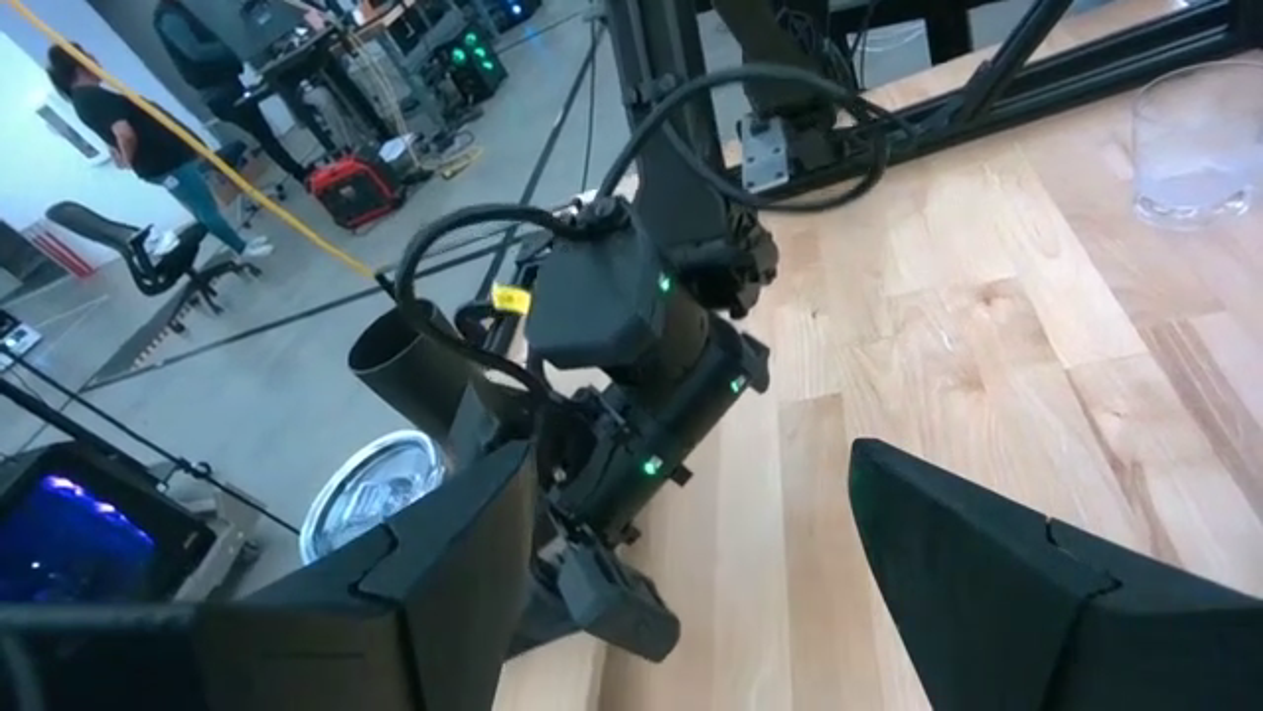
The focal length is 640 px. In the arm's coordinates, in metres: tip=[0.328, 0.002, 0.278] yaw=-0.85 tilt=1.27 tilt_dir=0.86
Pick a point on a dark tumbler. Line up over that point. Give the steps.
Dark tumbler: pixel (401, 364)
Where the gripper would land: below the picture
Error right in the picture ~ -0.231 m
Error up in the picture ~ 0.261 m
Picture right, in the arm's axes = (cos(yaw), sin(yaw)) = (cos(-0.85), sin(-0.85)) = (0.660, -0.751)
Picture up, in the arm's axes = (-sin(yaw), cos(yaw)) = (0.751, 0.660)
Move = error right * picture right + error up * picture up = -0.231 * (0.660, -0.751) + 0.261 * (0.751, 0.660) = (0.044, 0.346) m
Goal = tip + move = (0.328, 0.002) + (0.044, 0.346) = (0.372, 0.348) m
Length of the move = sqrt(0.044**2 + 0.346**2) = 0.349 m
Lined up before the move (within 0.02 m)? 0.349 >= 0.02, so no
